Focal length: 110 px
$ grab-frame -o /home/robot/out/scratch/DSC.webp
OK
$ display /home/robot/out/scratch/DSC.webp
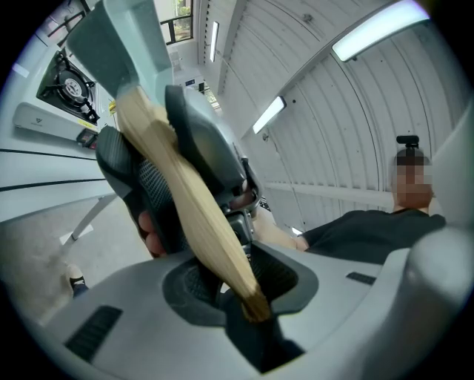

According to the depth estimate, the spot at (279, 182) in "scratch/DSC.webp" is 2.94 m from the camera.
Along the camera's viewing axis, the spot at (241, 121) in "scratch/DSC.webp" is 2.86 m out.
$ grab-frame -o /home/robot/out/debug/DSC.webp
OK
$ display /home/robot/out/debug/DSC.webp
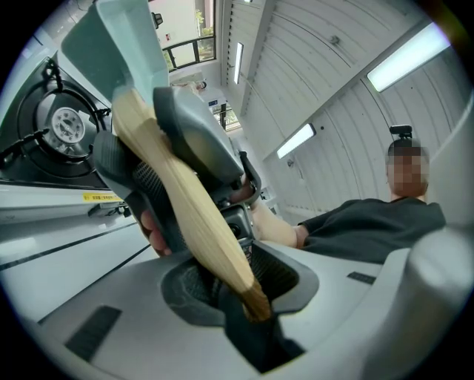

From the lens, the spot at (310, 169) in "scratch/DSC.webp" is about 1.90 m away.
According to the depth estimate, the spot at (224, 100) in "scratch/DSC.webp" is 2.89 m from the camera.
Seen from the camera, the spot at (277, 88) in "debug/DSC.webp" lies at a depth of 1.68 m.
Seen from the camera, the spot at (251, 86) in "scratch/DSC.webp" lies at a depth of 1.87 m.
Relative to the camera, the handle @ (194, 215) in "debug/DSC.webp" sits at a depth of 0.06 m.
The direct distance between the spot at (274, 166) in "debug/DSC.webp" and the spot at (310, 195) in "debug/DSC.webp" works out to 1.23 m.
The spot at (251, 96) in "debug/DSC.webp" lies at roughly 2.45 m from the camera.
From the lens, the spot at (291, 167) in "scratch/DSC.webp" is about 2.30 m away.
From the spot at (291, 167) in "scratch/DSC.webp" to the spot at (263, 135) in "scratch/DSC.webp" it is 1.01 m.
